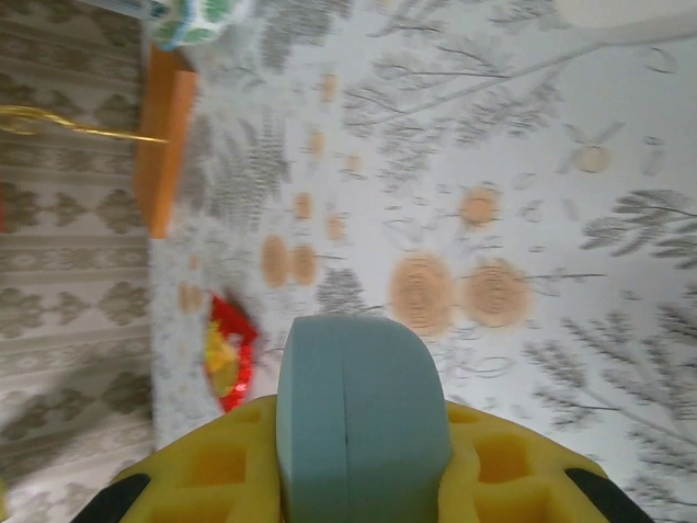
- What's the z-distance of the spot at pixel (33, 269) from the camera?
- The camera sees the spot at pixel (33, 269) at a depth of 0.588 m.
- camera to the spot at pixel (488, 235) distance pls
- The range from the camera to the spot at pixel (488, 235) is 0.183 m.
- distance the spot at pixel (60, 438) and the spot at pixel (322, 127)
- The segment joining the spot at pixel (60, 438) and the spot at pixel (322, 127) has a length of 0.627 m.
